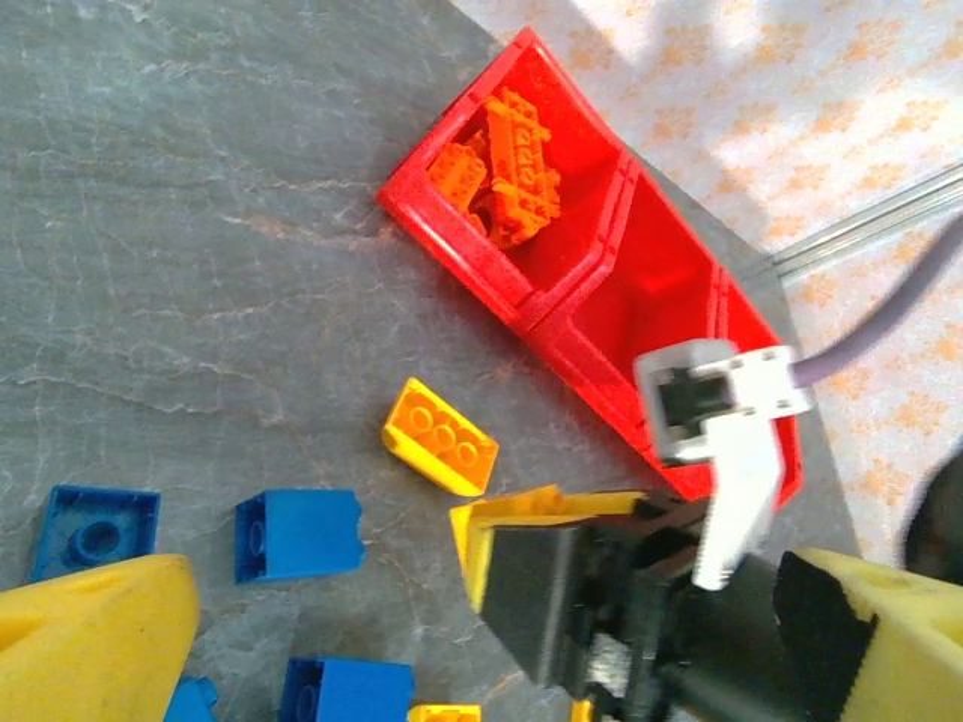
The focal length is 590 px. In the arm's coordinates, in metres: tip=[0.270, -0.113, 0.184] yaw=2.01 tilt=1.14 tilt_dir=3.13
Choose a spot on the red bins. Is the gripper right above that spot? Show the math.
Red bins: at (595, 324)
Where the gripper would land: (151, 638)
Gap right in the image ≈ 0.270 m
Gap up in the image ≈ 0.238 m
Image right, in the arm's axes = (cos(yaw), sin(yaw)) = (cos(2.01), sin(2.01)) = (-0.425, 0.905)
Image up, in the arm's axes = (-sin(yaw), cos(yaw)) = (-0.905, -0.425)
Move = gap right × image right + gap up × image up = 0.270 × (-0.425, 0.905) + 0.238 × (-0.905, -0.425) = (-0.330, 0.143) m
New position = tip + move = (0.270, -0.113) + (-0.330, 0.143) = (-0.060, 0.030) m
Distance to move = √((-0.330)² + 0.143²) = 0.360 m
Lined up (within 0.02 m)? 0.360 ≥ 0.02, so no
